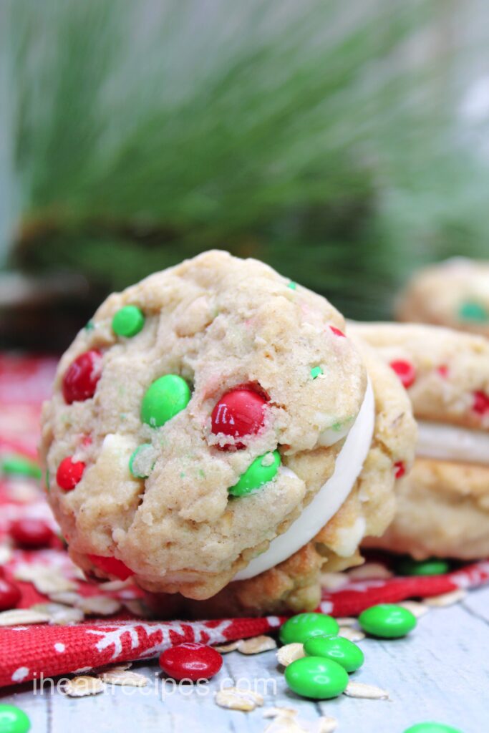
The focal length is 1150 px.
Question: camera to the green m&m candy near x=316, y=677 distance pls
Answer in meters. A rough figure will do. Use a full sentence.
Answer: The green m&m candy near x=316, y=677 lies at roughly 0.22 m from the camera.

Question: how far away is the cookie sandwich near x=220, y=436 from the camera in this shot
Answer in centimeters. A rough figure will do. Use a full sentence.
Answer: The cookie sandwich near x=220, y=436 has a depth from the camera of 24 cm.

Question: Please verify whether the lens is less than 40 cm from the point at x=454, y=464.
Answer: Yes.

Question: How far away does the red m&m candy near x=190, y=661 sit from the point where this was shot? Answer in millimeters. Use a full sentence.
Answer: Relative to the camera, the red m&m candy near x=190, y=661 sits at a depth of 230 mm.

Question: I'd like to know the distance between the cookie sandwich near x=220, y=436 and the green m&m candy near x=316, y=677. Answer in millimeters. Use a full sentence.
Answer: The estimated distance from the green m&m candy near x=316, y=677 to the cookie sandwich near x=220, y=436 is 52 mm.

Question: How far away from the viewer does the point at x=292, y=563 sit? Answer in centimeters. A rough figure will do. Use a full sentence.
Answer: From where the picture was taken, the point at x=292, y=563 is about 25 cm away.

